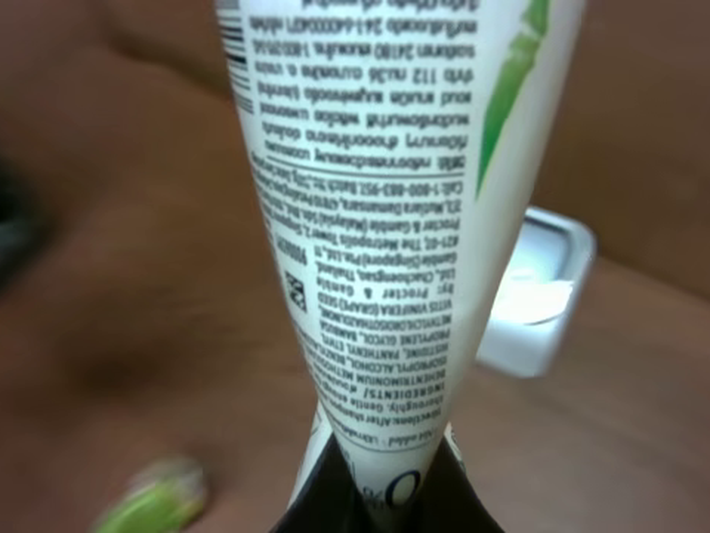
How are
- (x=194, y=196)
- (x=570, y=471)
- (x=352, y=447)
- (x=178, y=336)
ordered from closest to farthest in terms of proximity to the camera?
1. (x=352, y=447)
2. (x=570, y=471)
3. (x=178, y=336)
4. (x=194, y=196)

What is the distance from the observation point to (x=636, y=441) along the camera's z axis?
1.225 feet

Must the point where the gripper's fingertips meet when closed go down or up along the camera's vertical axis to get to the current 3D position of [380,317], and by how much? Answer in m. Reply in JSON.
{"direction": "up", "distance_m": 0.029}

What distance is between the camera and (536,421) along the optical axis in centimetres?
39.6

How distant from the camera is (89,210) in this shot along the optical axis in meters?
0.61

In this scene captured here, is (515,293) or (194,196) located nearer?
(515,293)

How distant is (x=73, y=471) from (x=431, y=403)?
48.5 centimetres

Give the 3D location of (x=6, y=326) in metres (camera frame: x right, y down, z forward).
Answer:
(-0.371, 0.064, 0.535)

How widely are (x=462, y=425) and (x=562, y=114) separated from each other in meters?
0.28

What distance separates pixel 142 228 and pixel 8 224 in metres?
0.13

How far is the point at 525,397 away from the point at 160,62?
2.346ft

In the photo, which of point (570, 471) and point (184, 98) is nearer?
point (570, 471)

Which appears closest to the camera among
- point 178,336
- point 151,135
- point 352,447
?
point 352,447

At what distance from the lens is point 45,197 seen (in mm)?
636

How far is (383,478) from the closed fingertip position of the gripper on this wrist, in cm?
2.8

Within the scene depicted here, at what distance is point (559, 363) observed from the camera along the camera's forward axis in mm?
418

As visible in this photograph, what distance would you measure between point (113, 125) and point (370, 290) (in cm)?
75.2

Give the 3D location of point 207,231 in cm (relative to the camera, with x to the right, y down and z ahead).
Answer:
(-16.8, -4.0, 56.3)

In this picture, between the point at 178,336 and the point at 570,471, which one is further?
the point at 178,336

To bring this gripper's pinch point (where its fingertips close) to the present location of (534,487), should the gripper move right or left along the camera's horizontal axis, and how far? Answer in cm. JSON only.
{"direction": "right", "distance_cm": 13.6}

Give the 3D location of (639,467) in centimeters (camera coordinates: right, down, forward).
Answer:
(22.7, 16.0, 36.4)

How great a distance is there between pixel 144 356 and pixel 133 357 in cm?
1.1

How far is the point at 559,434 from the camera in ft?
1.27

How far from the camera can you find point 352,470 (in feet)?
0.23

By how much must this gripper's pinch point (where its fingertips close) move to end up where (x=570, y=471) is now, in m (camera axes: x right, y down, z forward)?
(0.166, 0.130, 0.277)

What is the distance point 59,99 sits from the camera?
2.445 feet

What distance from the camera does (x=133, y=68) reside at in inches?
29.99
